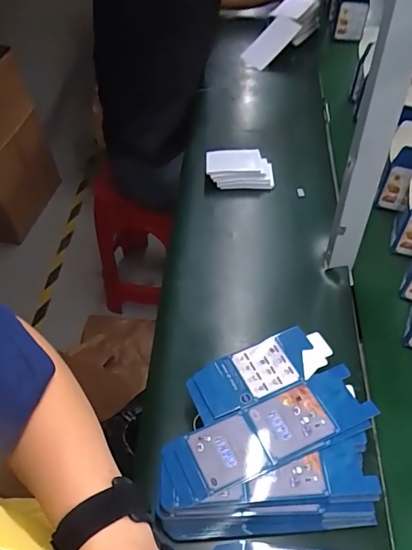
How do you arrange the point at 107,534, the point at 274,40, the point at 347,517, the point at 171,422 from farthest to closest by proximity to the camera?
the point at 274,40 → the point at 171,422 → the point at 347,517 → the point at 107,534

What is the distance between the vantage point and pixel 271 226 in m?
0.83

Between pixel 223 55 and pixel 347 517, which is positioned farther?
pixel 223 55

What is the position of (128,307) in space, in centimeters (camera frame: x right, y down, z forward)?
(-26.9, 12.7, 157.9)

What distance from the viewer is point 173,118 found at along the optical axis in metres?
1.02

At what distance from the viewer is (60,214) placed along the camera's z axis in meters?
1.91

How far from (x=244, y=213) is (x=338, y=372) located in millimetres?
400

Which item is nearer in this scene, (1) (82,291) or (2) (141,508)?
(2) (141,508)

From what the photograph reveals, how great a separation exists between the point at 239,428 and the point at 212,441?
0.04 meters

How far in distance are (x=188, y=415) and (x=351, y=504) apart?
232mm

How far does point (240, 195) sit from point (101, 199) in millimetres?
600

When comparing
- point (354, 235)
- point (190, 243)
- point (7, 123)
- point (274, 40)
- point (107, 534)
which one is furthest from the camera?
point (7, 123)

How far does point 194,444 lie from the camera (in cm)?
49.5

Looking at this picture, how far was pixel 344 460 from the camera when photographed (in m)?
0.47

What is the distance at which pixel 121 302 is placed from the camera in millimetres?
1579

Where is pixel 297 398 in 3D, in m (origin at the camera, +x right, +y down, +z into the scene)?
(0.112, 0.153, 0.525)

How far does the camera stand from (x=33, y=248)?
5.963 ft

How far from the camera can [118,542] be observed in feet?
0.82

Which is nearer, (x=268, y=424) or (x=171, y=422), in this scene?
(x=268, y=424)

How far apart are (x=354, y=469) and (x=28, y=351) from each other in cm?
36.4

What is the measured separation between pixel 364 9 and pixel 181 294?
88.9 centimetres

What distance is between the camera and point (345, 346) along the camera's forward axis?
645 millimetres

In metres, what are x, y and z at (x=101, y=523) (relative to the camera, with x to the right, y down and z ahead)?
(-0.065, 0.154, 0.254)
